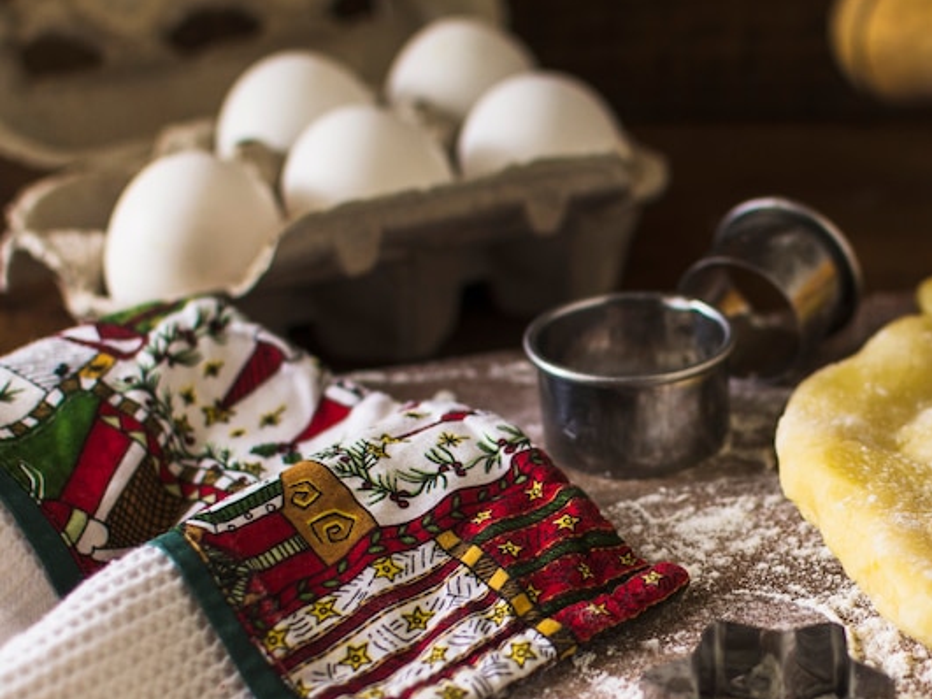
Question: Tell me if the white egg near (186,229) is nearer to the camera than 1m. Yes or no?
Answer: Yes

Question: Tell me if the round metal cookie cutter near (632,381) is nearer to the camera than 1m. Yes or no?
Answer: Yes

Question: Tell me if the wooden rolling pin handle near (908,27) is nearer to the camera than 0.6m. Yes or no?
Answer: No

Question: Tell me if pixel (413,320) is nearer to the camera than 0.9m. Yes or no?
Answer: Yes

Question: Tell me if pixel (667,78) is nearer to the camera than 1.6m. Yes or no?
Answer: Yes

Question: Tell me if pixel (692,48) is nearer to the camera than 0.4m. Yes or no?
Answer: No

